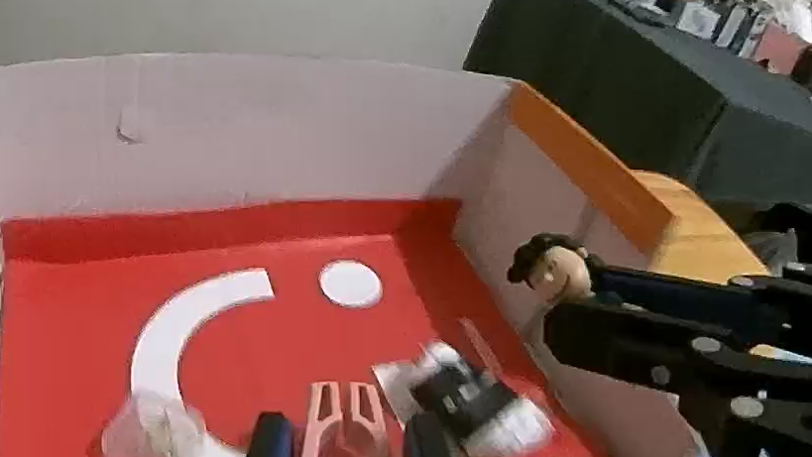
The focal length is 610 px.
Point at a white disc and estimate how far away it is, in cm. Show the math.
Location: (348, 285)
Edge pixels: (319, 284), (381, 284)
Apparent span = 381 - 319 = 62 px
Real span ≈ 3.3 cm
Depth = focal length * real span / apparent span = 610 * 3.3 / 62 = 32.5 cm
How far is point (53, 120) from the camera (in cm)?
23.9
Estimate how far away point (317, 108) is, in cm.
28.6
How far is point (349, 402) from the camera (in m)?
0.124
